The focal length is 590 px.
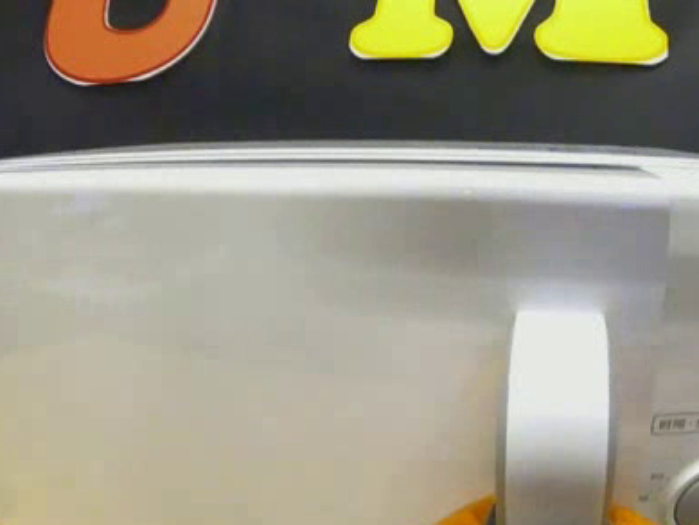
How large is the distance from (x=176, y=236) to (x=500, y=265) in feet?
0.29

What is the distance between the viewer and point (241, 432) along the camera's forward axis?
16.7cm

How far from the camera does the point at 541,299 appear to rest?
0.13 m

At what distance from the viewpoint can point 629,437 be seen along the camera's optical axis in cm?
13.1

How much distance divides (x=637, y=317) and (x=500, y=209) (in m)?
0.04

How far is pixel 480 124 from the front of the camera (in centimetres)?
56.1

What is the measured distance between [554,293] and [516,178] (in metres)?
0.03

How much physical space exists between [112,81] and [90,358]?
1.887 ft

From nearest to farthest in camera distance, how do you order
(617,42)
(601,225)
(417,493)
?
(601,225) < (417,493) < (617,42)

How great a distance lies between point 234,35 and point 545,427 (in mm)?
622

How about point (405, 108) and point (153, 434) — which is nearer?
point (153, 434)

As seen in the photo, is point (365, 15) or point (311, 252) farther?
point (365, 15)

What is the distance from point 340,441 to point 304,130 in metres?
0.50

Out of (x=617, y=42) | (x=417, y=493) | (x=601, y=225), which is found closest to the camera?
(x=601, y=225)

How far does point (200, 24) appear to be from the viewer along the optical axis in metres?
0.61

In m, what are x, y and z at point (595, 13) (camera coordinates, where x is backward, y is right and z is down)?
(-0.509, 0.238, -0.301)

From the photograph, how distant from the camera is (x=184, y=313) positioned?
0.527 feet

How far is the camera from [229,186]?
0.485ft

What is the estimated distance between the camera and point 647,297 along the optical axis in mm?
122

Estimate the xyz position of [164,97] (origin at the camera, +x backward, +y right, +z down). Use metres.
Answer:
(-0.628, -0.230, -0.207)

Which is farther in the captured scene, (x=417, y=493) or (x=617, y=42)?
(x=617, y=42)

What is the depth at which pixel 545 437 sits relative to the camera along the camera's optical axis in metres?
0.10

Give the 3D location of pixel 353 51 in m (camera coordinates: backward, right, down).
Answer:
(-0.581, -0.009, -0.252)
